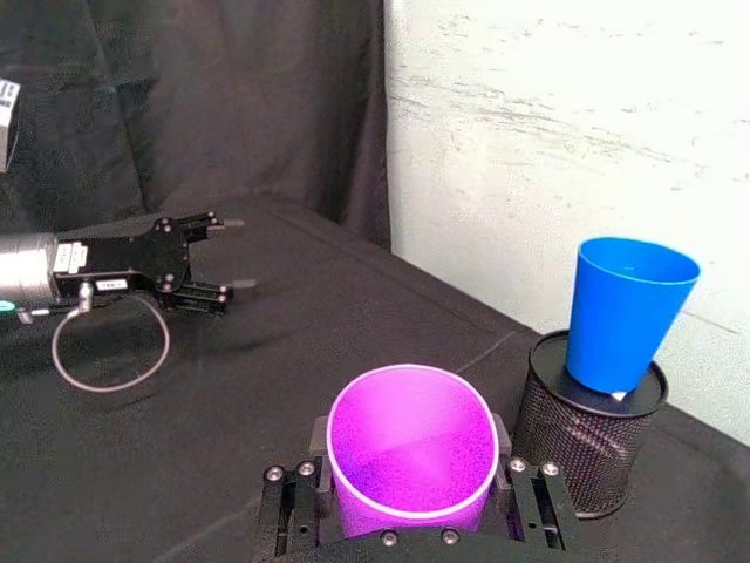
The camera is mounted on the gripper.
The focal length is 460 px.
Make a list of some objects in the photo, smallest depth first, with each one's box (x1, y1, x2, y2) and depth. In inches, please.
- blue cup: [566, 238, 700, 393], 9.5 in
- black mesh pen holder: [513, 331, 668, 518], 10.7 in

